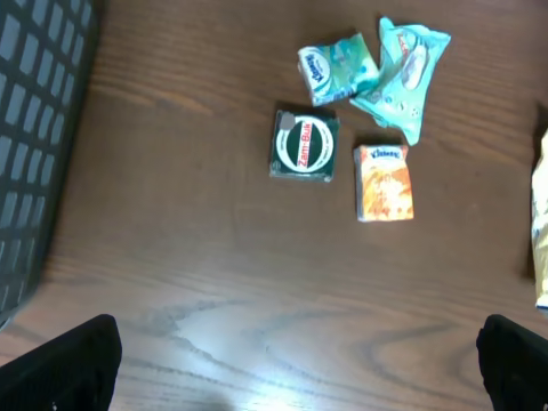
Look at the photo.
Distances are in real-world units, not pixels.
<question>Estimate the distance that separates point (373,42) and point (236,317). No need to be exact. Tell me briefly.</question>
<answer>About 13 in, straight-line.</answer>
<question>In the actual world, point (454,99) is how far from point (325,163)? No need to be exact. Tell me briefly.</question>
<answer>About 7 in apart.</answer>
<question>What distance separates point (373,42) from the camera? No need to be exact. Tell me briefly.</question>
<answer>About 16 in from the camera.</answer>
